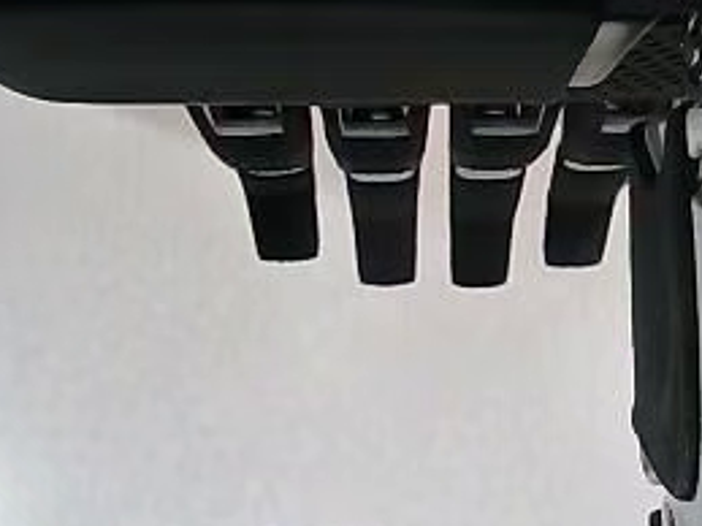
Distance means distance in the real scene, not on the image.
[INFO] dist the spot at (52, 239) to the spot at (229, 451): 0.240 m
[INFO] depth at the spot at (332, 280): 0.753 m
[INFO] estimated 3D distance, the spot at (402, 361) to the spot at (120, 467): 0.228 m
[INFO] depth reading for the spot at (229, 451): 0.661 m
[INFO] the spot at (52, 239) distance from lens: 0.757 m
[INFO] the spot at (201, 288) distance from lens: 0.740 m
